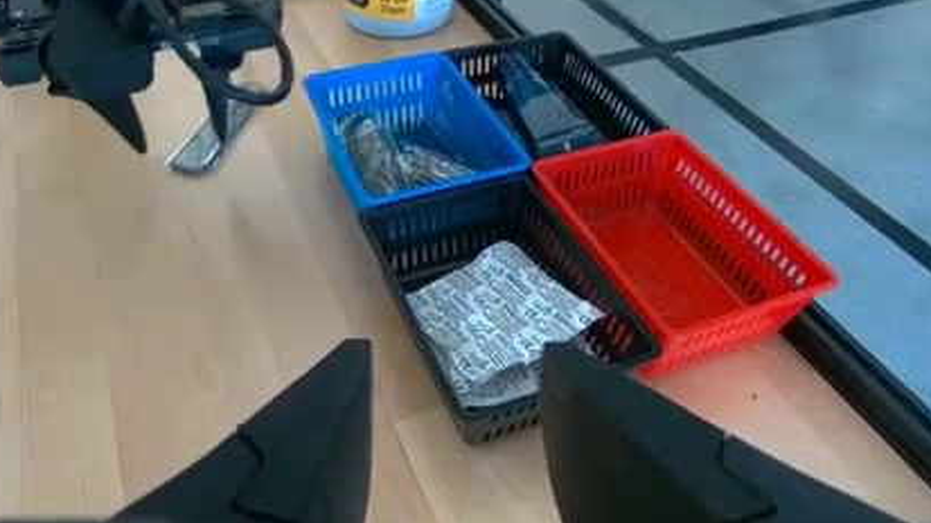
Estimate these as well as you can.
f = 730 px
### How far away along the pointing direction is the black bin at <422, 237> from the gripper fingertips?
0.338 m

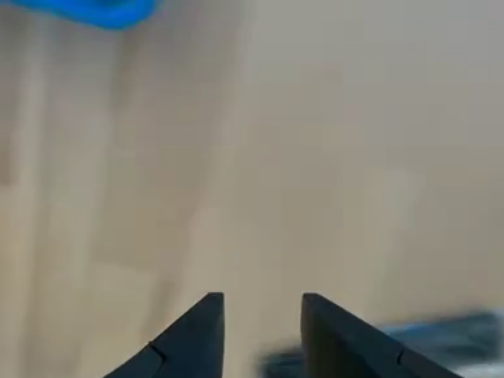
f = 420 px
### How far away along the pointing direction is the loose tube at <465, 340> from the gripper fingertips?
0.083 m

